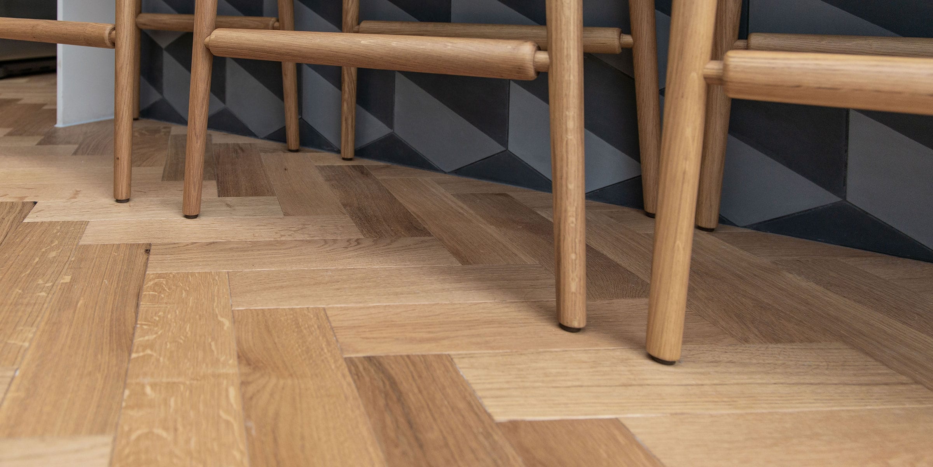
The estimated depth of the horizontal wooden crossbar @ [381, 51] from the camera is 40.4 inches.
